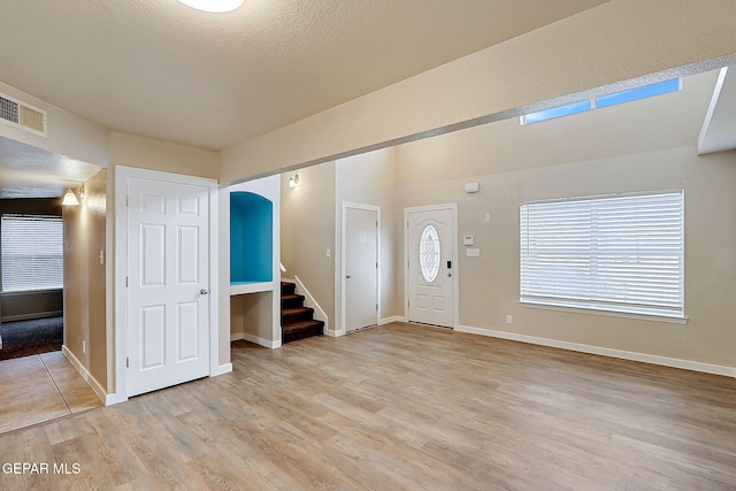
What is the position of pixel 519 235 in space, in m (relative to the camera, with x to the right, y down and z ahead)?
(2.23, -0.15, 5.19)

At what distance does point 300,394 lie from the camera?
3357 millimetres

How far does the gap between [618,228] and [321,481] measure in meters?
4.50

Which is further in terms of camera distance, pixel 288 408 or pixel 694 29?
pixel 288 408

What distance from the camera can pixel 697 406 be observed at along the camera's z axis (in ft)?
10.00

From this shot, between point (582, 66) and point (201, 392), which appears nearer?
point (582, 66)

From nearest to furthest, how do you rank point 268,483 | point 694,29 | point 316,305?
point 694,29
point 268,483
point 316,305

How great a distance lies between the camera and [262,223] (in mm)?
5109

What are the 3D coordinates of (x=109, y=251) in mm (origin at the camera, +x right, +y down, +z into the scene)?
(-2336, 52, 3184)

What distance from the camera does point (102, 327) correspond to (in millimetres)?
3277

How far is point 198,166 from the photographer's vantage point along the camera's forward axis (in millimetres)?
3744

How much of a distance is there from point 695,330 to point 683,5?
403 cm

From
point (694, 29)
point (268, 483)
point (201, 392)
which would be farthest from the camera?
point (201, 392)

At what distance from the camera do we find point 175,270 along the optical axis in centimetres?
357

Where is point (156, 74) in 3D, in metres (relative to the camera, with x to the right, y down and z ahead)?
(-1.25, -1.01, 2.08)

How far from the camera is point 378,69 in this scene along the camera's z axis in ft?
6.64

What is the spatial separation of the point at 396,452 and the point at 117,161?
134 inches

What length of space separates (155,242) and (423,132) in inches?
112

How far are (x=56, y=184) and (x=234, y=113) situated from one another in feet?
9.14

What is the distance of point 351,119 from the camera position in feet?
8.03

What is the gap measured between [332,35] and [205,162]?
2.63m

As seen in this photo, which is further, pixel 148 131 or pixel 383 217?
pixel 383 217

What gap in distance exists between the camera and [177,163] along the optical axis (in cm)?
359
